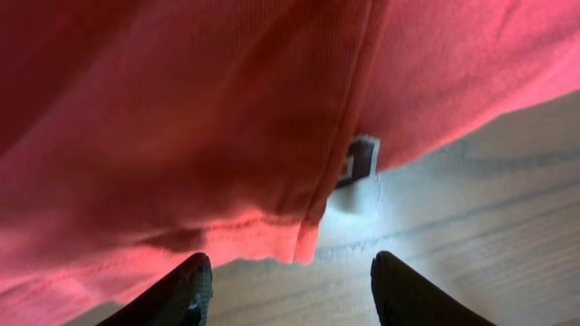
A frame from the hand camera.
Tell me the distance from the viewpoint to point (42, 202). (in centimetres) Around 8.7 cm.
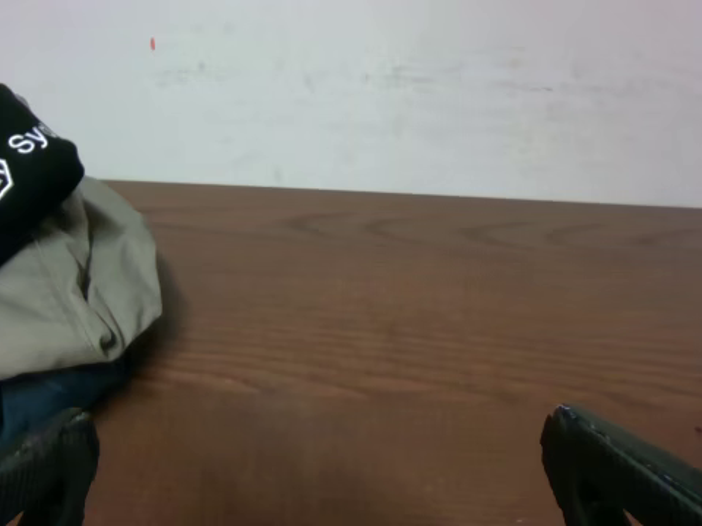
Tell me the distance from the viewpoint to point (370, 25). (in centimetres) Around 51.8 cm.
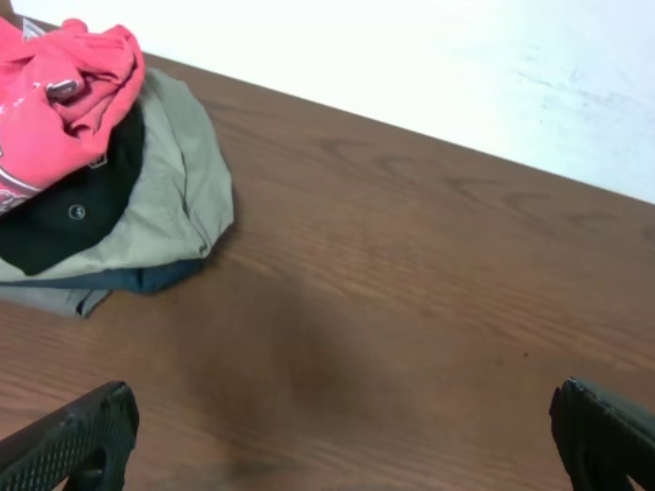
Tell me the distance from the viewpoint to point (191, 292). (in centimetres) Around 46.0 cm.
